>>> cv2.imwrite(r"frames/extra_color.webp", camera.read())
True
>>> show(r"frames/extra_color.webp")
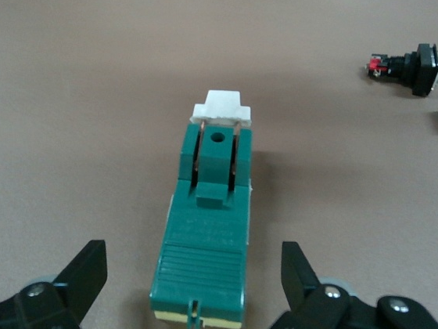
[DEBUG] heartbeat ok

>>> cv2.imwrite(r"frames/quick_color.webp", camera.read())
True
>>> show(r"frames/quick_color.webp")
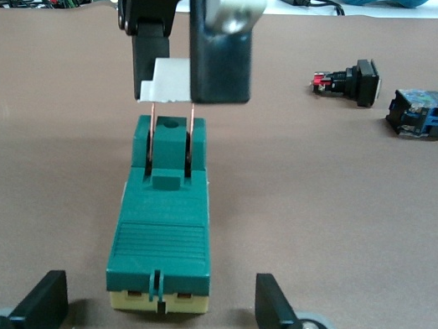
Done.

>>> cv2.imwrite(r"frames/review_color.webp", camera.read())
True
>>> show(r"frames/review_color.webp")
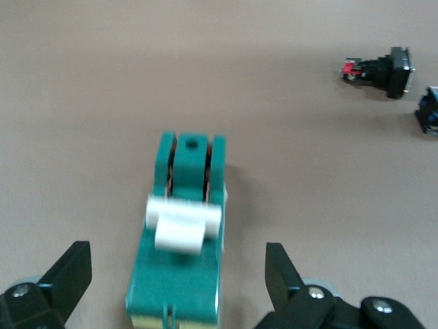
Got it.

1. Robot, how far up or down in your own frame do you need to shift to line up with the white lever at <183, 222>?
Moving 2.5cm up aligns it.
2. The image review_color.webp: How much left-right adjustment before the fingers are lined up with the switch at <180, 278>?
About 0.2cm to the right, I think.
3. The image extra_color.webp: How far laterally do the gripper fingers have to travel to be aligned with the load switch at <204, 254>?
Roughly 0.6cm to the right for the load switch at <204, 254>.
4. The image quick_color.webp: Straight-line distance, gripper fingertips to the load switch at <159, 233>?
Distance is 3.8cm.
